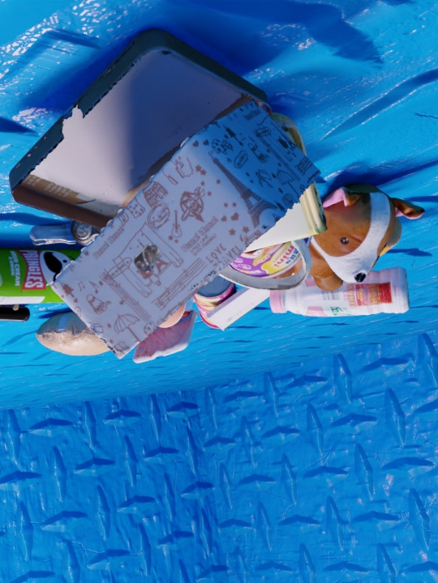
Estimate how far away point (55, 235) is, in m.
0.831
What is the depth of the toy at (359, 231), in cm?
91.0
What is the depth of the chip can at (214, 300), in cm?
117.2
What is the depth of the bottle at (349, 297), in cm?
110.5
